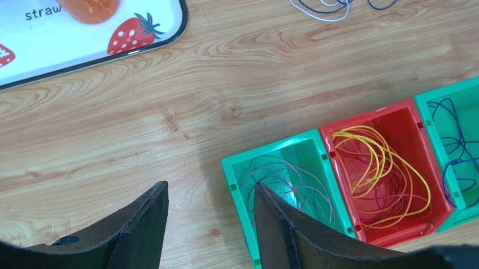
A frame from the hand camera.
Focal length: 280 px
**If I add a logo on one half, which half makes it overlap the part of the white tray near (x=64, y=38), right or left?**
Left.

**Is the left half of the image free of the part of the red bin near (x=395, y=115)?**
Yes.

